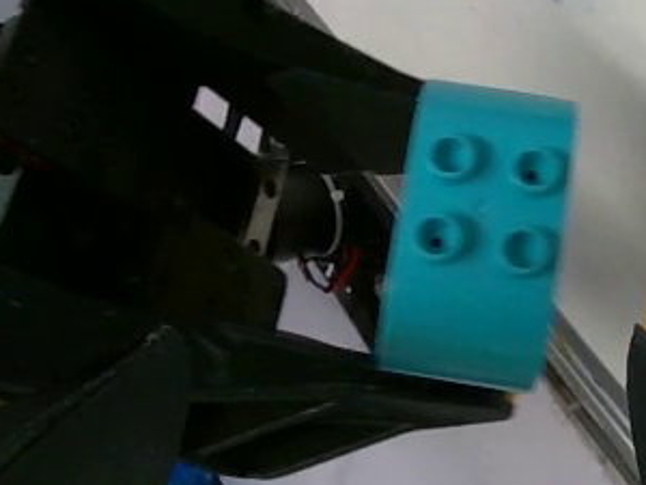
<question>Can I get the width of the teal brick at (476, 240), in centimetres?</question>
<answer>3.2 cm</answer>
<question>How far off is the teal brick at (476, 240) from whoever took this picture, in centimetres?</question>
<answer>16.4 cm</answer>
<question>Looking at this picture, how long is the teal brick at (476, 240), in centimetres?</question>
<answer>6.0 cm</answer>
